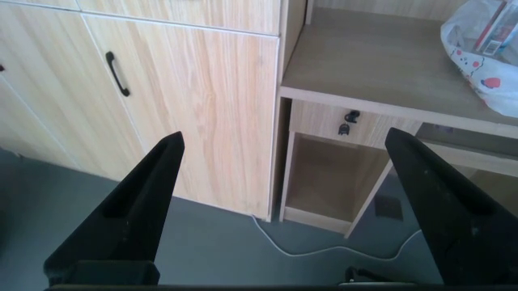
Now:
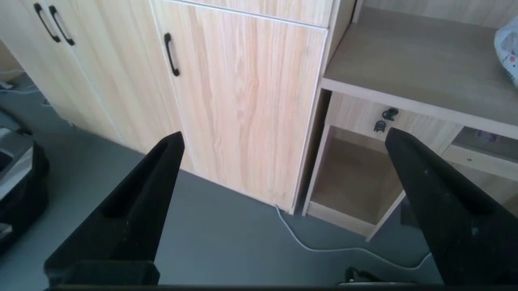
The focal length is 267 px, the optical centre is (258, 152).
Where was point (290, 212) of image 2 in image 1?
[268, 220]
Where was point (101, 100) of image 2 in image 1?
[48, 127]
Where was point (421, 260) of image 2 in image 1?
[398, 249]
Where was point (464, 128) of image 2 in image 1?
[423, 124]
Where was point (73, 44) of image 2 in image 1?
[2, 69]
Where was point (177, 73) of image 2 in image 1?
[127, 93]
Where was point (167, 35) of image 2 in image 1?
[109, 53]
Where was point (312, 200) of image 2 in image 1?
[287, 205]
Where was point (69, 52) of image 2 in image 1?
[0, 78]
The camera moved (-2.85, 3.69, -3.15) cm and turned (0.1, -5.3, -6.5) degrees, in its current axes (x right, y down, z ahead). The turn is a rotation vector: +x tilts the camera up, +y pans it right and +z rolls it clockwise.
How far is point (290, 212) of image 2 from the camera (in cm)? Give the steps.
Same point in image 1: (268, 220)
Lens distortion: small
Without the rotation = (268, 220) rotated by (-0.1, 5.3, 6.5) degrees = (285, 223)
Parallax in y = 223 - 212 = 11 px
Pixels from centre = 223 - 152 = 71 px
Depth = (focal length * move down - pixels from centre * move ahead) / parallax = (267 * 3.69 - 71 * (-3.15)) / 11 = (985.23 - (-223.65)) / 11 = 1208.88 / 11 = 109.9 cm
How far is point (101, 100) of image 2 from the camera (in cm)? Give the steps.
Same point in image 1: (48, 127)
Lens distortion: small
Without the rotation = (48, 127) rotated by (-0.1, 5.3, 6.5) degrees = (89, 108)
Parallax in x = 89 - 101 = -12 px
Pixels from centre = 89 - 258 = -169 px
Depth = (focal length * move right - pixels from centre * move ahead) / parallax = (267 * (-2.85) - (-169) * (-3.15)) / (-12) = (-760.95 - 532.35) / (-12) = -1293.3 / (-12) = 107.8 cm
